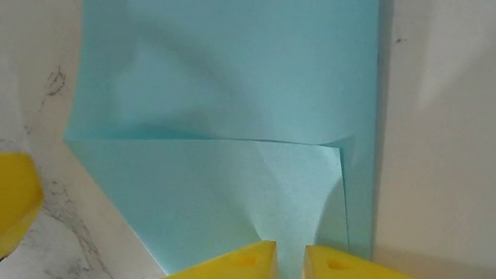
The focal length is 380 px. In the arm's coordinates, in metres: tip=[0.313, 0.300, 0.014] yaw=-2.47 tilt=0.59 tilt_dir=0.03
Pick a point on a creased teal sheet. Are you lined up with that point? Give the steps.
Creased teal sheet: pixel (230, 45)
Where the gripper would land: (298, 259)
Gap right in the image ≈ -0.018 m
Gap up in the image ≈ 0.054 m
Image right, in the arm's axes = (cos(yaw), sin(yaw)) = (cos(-2.47), sin(-2.47)) = (-0.783, -0.622)
Image up, in the arm's axes = (-sin(yaw), cos(yaw)) = (0.622, -0.783)
Move = gap right × image right + gap up × image up = -0.018 × (-0.783, -0.622) + 0.054 × (0.622, -0.783) = (0.048, -0.031) m
Target = tip + move = (0.313, 0.300) + (0.048, -0.031) = (0.361, 0.269) m
Distance to move = √(0.048² + (-0.031)²) = 0.057 m
Lined up (within 0.02 m)? 0.057 ≥ 0.02, so no
